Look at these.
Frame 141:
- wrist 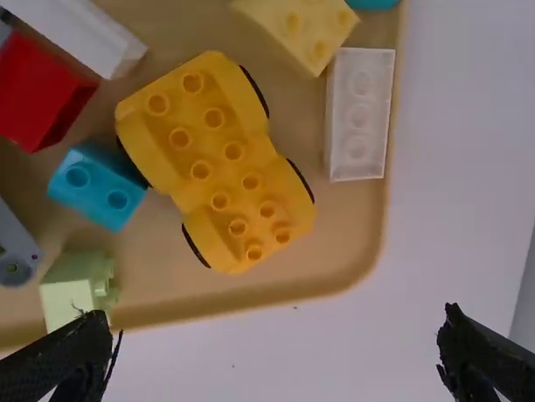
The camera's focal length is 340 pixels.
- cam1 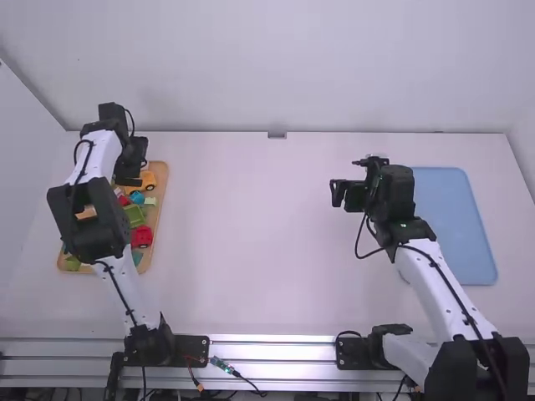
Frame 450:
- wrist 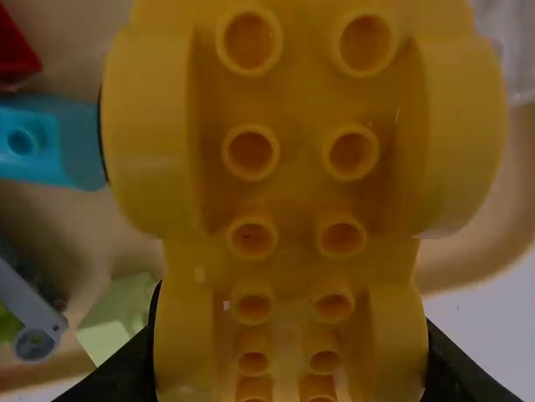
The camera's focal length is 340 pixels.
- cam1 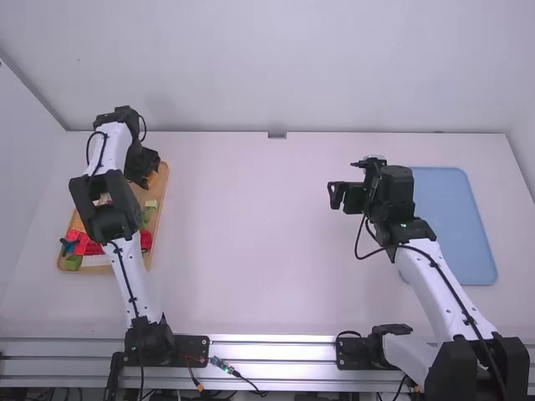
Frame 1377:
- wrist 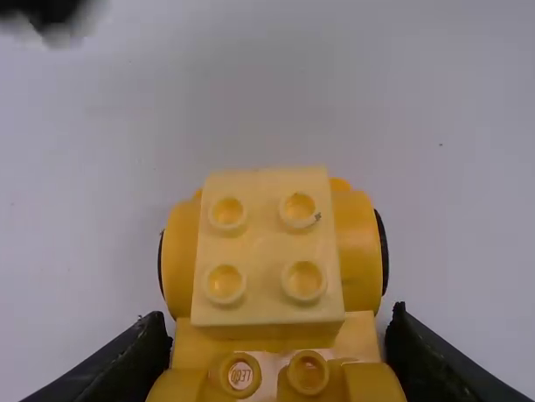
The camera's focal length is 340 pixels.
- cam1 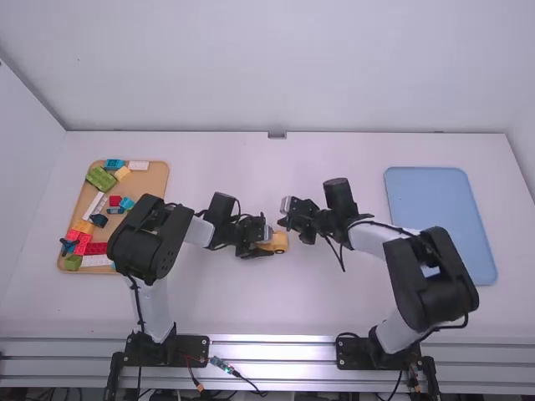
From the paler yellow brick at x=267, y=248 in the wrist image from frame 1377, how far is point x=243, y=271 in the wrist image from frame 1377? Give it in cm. 0.8 centimeters.
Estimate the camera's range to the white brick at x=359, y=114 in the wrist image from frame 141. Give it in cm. 17.3 centimeters.
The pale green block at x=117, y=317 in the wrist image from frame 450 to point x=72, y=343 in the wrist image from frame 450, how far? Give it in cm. 6.9 centimeters.
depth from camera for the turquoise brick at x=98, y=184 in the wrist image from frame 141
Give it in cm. 13.4 centimeters.
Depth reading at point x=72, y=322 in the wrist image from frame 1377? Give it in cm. 11.0 centimeters.
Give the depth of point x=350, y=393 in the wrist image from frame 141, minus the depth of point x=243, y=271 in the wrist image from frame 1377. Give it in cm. 17.4 centimeters.
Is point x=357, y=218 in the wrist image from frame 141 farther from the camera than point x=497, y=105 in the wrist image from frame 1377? Yes.
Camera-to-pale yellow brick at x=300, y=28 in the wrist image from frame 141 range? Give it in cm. 14.5 centimeters.
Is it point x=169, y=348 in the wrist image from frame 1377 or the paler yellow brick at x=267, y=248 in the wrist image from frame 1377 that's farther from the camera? Point x=169, y=348 in the wrist image from frame 1377.
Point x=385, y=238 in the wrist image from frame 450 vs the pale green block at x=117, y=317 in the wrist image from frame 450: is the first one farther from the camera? No.
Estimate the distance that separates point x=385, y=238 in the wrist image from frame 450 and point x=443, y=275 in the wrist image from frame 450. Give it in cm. 9.7 centimeters.
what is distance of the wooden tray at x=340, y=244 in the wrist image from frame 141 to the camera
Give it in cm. 20.4 centimeters.
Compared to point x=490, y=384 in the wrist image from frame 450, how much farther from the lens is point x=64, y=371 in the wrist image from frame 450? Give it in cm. 10.9 centimeters.
